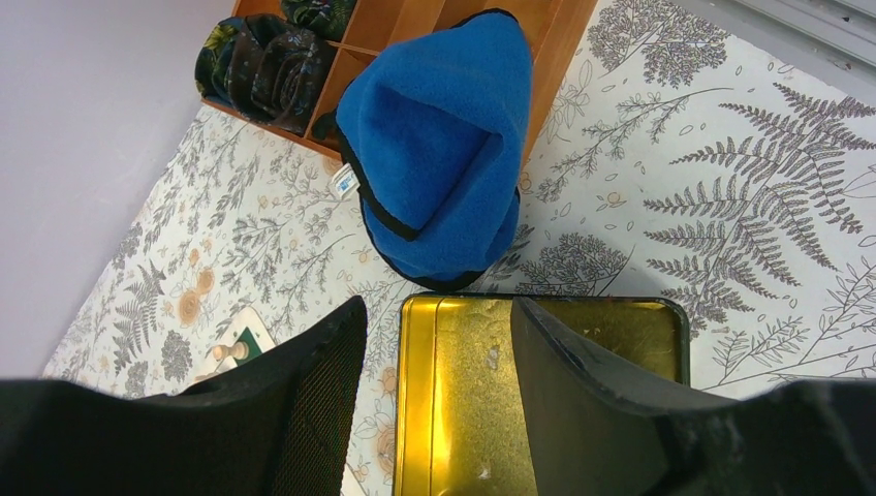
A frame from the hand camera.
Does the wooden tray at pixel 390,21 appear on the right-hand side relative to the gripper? no
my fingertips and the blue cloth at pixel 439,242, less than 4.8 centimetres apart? no
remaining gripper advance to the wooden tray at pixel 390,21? approximately 0.324 metres
